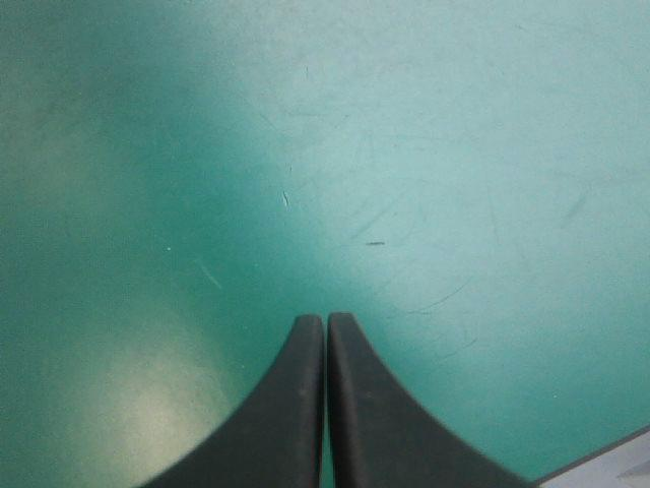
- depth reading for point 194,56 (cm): 28
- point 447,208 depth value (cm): 26
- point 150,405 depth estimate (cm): 25
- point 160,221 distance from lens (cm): 26
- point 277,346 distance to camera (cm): 25
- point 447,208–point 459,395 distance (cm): 9
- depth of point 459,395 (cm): 24
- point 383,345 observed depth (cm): 25
